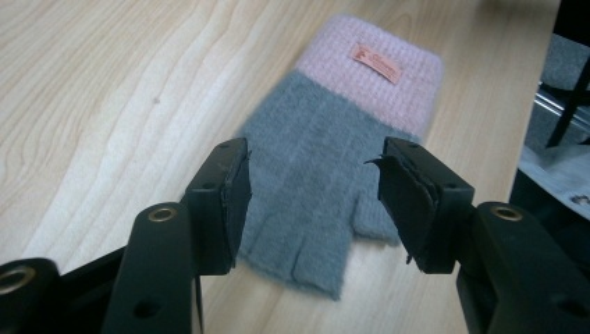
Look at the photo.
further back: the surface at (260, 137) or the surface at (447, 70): the surface at (447, 70)
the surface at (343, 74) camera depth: 194 mm
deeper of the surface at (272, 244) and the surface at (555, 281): the surface at (272, 244)
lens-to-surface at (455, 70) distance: 230 mm
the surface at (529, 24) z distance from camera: 257 mm
